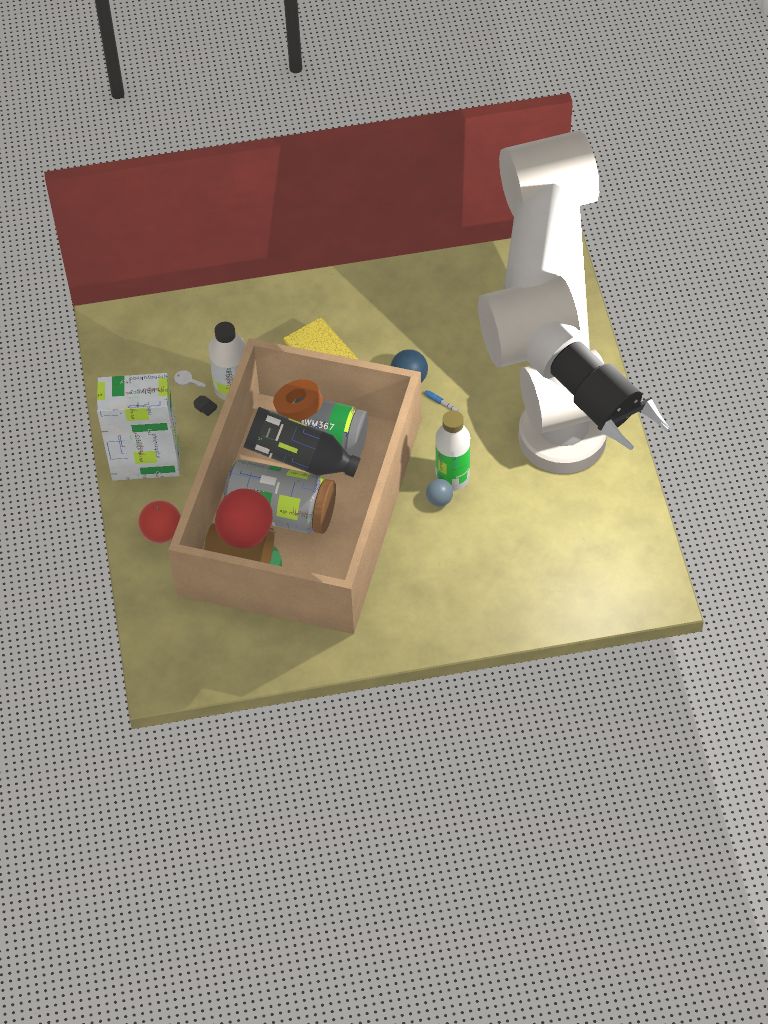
**Question:** The plug at column 205, row 405 and the surface at column 484, row 49: distance in m?
**Answer:** 1.68

**Question:** What is the distance between the bottle at column 298, row 445 and the ball at column 439, row 492, measured point to point in m?
**Answer:** 0.22

**Question:** Checking: how far is the surface at column 280, row 521 from my camera right now in m?
**Answer:** 3.09

**Question:** which is nearer, the surface at column 485, row 742 or the bottle at column 298, row 445
**Answer:** bottle at column 298, row 445

**Question:** Estimate how far from the lens the ball at column 439, row 492 is. Answer in m.
**Answer:** 3.13

**Question:** what depth is the plug at column 205, row 405 at
Answer in m.
**Answer:** 3.25

